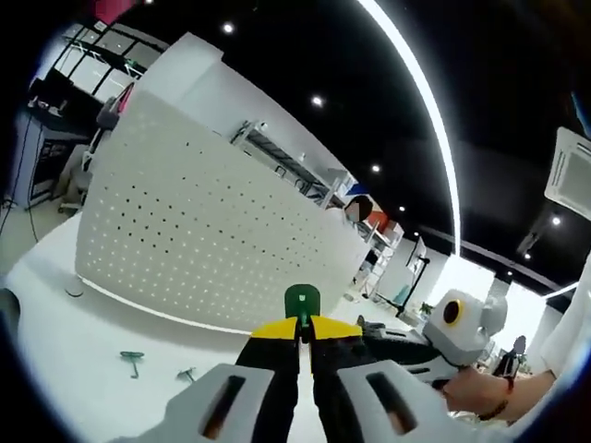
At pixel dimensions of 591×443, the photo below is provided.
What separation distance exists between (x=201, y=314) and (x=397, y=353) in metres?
0.38

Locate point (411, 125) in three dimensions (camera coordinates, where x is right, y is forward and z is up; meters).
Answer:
(1.529, 2.108, 1.392)

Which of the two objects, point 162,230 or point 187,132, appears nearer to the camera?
point 187,132

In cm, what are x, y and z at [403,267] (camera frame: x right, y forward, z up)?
(287.7, 485.0, -114.8)

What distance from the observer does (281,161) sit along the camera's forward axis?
9.295ft

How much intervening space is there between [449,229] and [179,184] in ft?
17.94

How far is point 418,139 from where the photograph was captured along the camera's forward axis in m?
2.28

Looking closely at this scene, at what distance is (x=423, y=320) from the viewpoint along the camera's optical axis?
2.43m

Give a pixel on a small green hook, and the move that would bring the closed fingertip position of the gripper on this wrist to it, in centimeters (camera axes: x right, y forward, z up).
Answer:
(302, 301), offset (0.4, 0.2, -0.1)

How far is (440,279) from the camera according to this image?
14.210 ft

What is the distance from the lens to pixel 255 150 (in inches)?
104.13

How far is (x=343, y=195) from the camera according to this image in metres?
3.17

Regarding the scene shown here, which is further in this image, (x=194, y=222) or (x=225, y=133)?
(x=225, y=133)

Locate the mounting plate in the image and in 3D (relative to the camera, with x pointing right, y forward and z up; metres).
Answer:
(203, 231), at (-0.171, 0.315, -0.009)

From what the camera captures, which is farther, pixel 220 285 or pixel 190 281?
pixel 220 285

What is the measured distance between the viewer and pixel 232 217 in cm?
33.8

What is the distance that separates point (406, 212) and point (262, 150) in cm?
392.4

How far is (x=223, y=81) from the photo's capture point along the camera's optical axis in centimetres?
202.1

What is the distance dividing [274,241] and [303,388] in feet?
1.13
